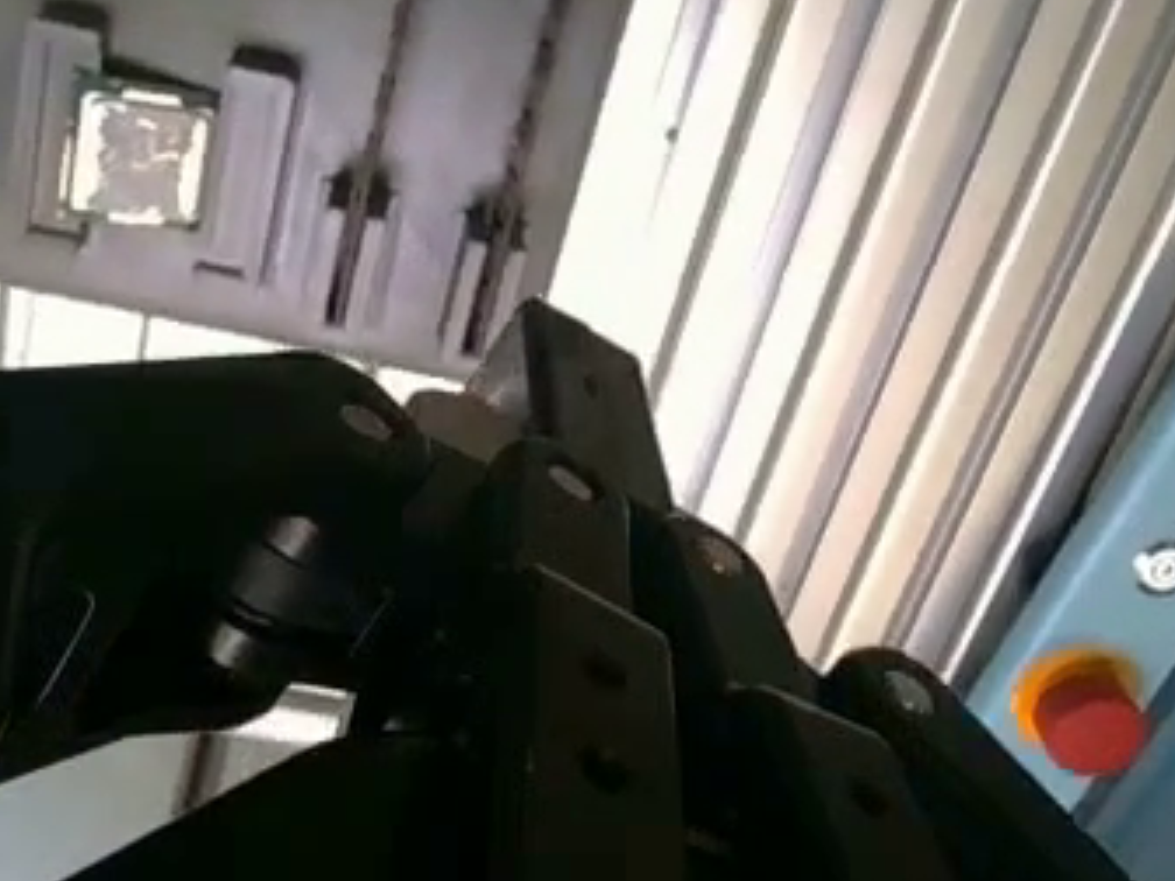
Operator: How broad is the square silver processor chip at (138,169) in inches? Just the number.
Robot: 1.3
